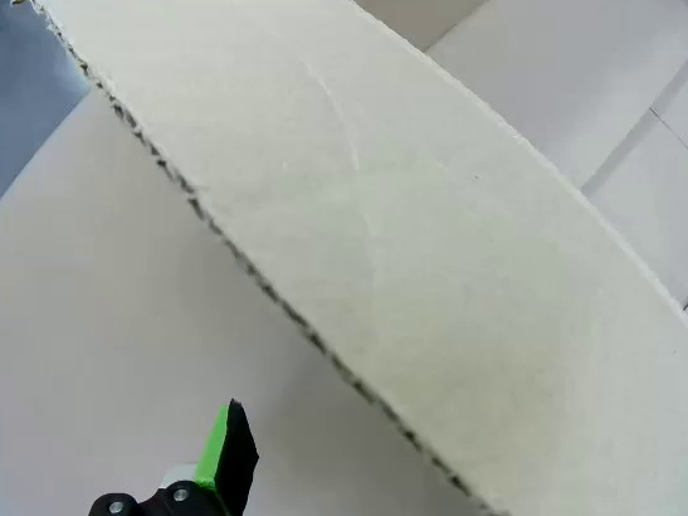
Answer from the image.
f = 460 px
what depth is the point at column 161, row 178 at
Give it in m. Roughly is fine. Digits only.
0.29
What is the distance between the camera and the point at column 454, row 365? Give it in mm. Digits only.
69
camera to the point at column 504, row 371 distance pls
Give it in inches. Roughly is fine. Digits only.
3
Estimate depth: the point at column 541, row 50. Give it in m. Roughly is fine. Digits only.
0.24
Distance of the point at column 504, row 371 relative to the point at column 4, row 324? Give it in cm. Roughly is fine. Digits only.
39
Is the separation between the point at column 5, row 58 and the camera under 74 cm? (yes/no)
No
